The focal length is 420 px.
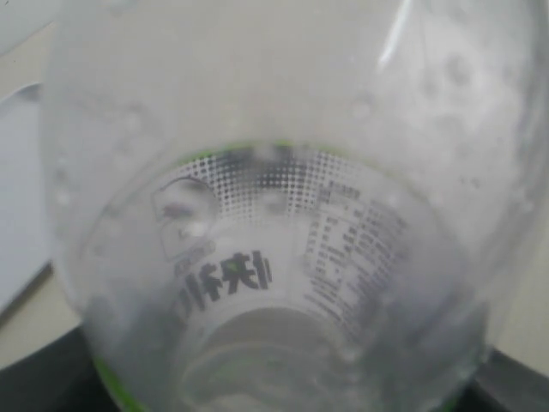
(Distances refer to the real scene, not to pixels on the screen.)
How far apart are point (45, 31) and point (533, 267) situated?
54.5cm

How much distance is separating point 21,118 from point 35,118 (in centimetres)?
1.4

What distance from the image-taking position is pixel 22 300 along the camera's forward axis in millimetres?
251

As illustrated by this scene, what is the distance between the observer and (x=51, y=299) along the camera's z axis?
249 mm

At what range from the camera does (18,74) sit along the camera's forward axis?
1.460 ft

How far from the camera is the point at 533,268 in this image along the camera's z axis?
8.70 inches

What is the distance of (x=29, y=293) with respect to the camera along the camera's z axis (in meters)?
0.254

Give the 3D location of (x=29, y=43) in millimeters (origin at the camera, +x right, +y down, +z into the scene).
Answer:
(-280, -165, 491)

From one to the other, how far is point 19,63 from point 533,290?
510 mm

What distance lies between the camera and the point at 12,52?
0.482 m

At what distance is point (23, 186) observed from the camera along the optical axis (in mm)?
319

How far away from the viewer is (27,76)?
0.437m

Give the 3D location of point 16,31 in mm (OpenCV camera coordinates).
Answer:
(-296, -180, 493)

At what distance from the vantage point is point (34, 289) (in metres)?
0.255

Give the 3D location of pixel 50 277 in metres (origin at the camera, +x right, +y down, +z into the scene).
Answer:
(-0.136, 0.055, 0.260)
